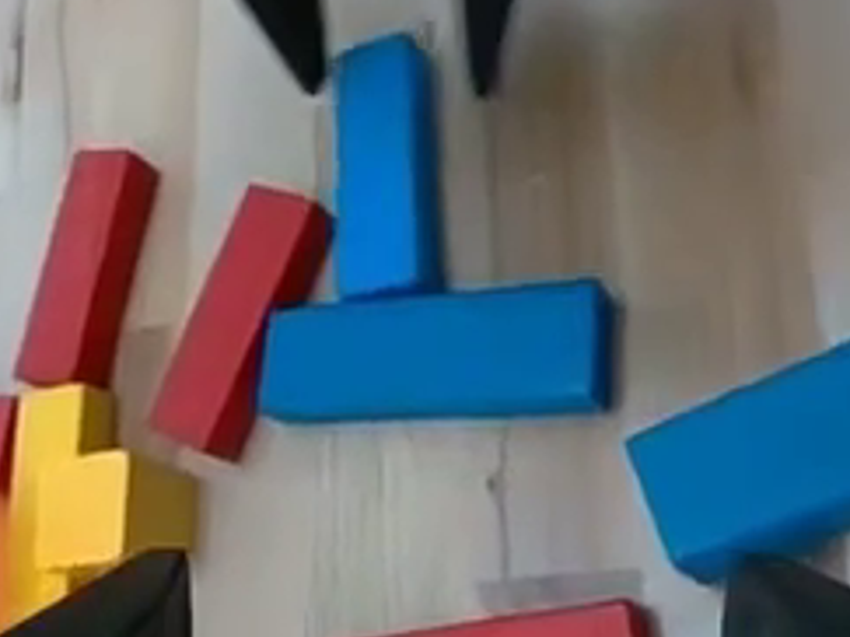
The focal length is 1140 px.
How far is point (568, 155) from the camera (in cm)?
29.5
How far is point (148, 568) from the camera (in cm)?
10.1
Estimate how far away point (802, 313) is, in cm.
25.6
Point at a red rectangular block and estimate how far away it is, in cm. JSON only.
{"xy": [271, 257], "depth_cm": 31.3}
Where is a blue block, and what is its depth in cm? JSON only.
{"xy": [830, 446], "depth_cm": 21.8}
